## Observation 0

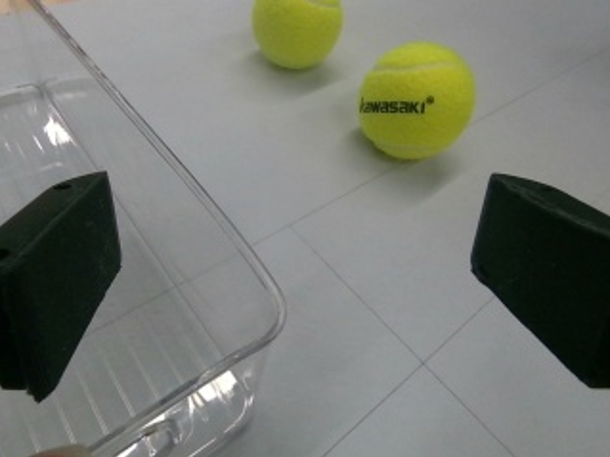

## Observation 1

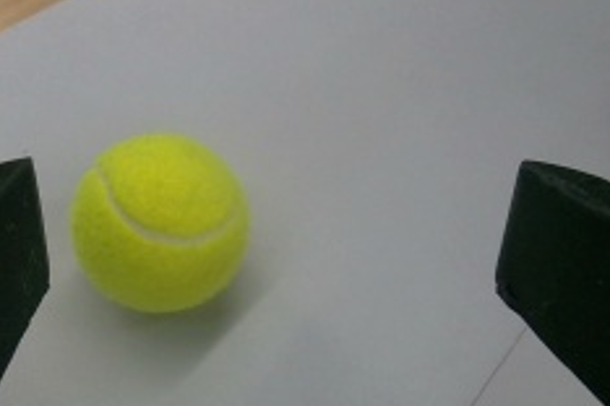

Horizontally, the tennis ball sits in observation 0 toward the right.
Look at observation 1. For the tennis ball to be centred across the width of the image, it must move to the right.
